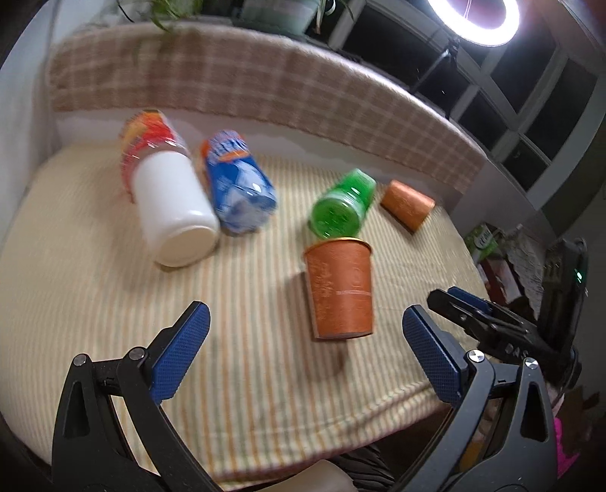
### Trimming a strip off just one side edge, which side, right or left, would you crop to cut out the orange patterned cup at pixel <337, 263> but keep the white bottle at pixel <180, 223>?
A) right
B) left
A)

### Rebuilding this photo as paper cutout layers, should the green bottle at pixel <337, 216> be placed in front of the white bottle at pixel <180, 223>?
A) yes
B) no
B)

### If the white bottle at pixel <180, 223> and the orange patterned cup swapped places, would the white bottle at pixel <180, 223> end up farther right in the picture?
A) yes
B) no
A)

### Would the white bottle at pixel <180, 223> lead if the green bottle at pixel <337, 216> and the white bottle at pixel <180, 223> got reeled in toward the camera together?
A) yes
B) no
A)

